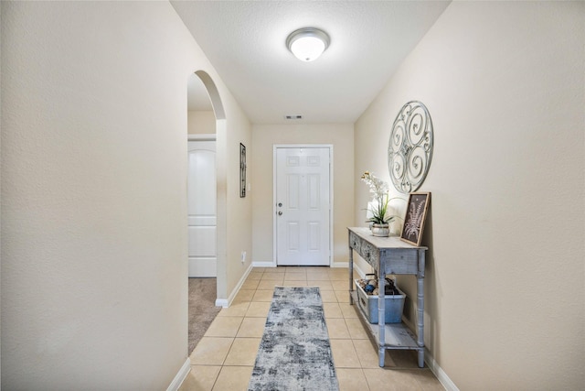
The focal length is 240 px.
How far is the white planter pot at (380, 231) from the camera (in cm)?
207.4
